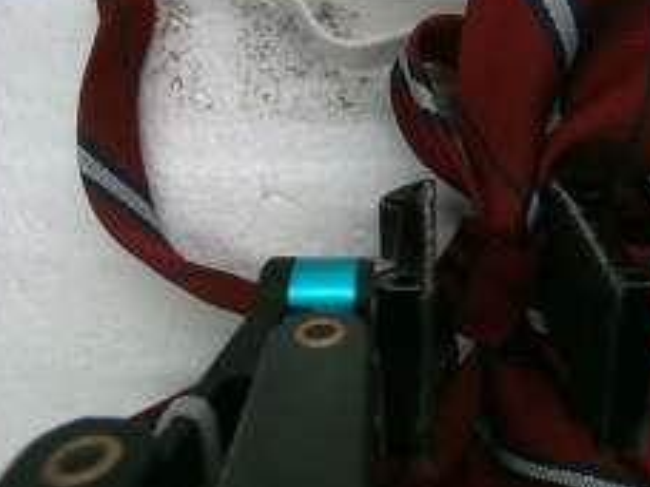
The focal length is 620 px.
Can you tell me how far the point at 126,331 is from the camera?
0.13 metres

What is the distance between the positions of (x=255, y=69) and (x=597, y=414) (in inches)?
3.43

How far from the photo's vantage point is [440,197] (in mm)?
105

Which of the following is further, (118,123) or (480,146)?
(118,123)

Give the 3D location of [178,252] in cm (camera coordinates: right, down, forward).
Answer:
(-2.7, 0.1, 12.5)

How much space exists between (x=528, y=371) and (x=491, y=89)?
41 mm

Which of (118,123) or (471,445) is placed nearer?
(471,445)

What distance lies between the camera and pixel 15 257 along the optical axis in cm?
13.2

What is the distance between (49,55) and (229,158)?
43 millimetres

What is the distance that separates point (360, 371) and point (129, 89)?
8.5 cm

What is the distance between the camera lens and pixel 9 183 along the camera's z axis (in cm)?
13.3

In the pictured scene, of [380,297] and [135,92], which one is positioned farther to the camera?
[135,92]

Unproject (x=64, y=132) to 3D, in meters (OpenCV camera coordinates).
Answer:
(-0.050, -0.022, 0.131)

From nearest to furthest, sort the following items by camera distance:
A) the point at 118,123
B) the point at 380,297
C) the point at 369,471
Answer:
the point at 369,471
the point at 380,297
the point at 118,123

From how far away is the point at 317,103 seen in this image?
119mm

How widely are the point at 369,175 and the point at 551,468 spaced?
59 millimetres

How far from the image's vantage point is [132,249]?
0.11m

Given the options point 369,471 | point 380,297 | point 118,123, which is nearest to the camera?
point 369,471

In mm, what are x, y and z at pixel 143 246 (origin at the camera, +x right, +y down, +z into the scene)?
(-30, 0, 113)

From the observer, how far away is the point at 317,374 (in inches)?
2.43

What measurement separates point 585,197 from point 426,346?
31 mm

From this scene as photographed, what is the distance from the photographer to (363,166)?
0.12 meters

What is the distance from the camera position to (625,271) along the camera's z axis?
0.07 m
